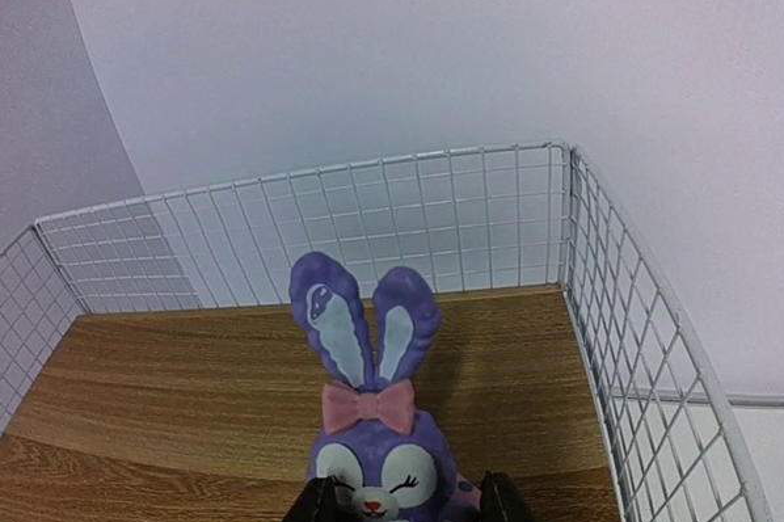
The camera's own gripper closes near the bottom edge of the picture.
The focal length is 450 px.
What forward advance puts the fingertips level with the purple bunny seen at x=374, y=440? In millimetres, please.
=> 10 millimetres
